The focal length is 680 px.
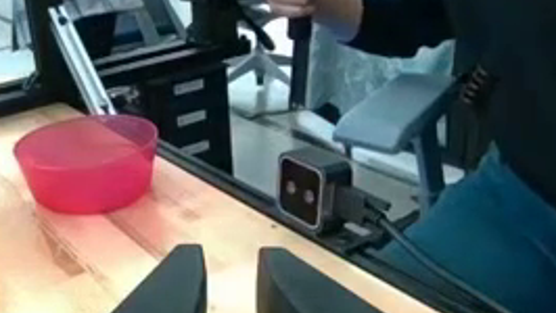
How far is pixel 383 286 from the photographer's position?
410mm

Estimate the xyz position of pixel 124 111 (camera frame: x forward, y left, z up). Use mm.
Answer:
(884, 206, 60)

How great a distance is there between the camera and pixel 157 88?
906 mm

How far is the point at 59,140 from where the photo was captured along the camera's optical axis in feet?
1.941

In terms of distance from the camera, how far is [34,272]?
0.433 m

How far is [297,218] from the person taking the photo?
47.0 cm

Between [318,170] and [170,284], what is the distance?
36.0 cm

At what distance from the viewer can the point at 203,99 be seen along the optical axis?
3.133 ft

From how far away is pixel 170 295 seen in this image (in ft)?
0.277

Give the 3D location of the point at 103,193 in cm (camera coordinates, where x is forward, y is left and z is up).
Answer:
(51.3, 13.6, -2.8)

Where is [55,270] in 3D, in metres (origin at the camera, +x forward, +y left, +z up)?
(0.435, 0.149, -0.076)

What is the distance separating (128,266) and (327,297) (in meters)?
0.372

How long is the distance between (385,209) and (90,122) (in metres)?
0.300

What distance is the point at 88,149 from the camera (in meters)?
0.594

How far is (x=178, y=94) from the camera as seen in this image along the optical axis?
3.046 feet
